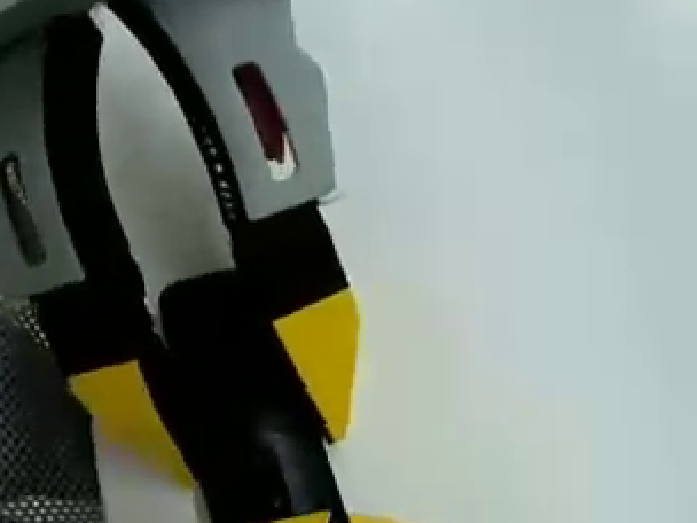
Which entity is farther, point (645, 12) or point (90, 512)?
point (645, 12)

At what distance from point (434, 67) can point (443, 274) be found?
0.105 m

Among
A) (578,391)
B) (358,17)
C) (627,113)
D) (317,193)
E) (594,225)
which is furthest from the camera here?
(358,17)

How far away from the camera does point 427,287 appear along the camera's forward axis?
16.5 cm

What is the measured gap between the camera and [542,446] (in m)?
0.142

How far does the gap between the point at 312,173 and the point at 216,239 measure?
77mm

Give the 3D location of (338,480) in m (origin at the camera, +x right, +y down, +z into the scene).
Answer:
(-0.003, 0.067, 0.138)

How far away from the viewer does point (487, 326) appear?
0.159 meters

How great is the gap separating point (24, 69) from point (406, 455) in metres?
0.149

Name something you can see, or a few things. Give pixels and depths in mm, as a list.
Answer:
- remote [260, 459]: 125 mm

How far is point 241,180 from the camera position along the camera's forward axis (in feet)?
0.340

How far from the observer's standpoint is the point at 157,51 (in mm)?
97

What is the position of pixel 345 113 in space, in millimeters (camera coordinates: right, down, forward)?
(-1, -63, 198)

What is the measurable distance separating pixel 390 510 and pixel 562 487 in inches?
2.28

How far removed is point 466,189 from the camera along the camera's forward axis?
18.3 cm

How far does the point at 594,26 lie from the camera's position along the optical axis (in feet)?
0.767

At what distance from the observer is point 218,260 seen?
0.168 meters

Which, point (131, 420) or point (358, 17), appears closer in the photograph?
point (131, 420)
